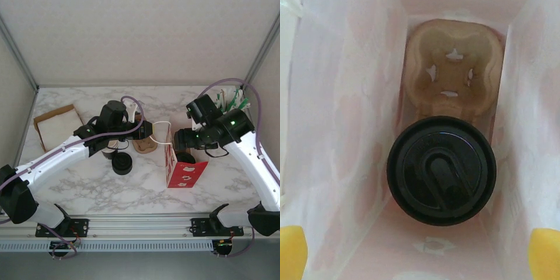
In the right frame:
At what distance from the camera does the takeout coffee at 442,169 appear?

8.5 in.

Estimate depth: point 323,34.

5.0 in.

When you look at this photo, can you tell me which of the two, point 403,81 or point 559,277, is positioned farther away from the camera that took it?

Point 403,81.

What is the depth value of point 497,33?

11.9 in.

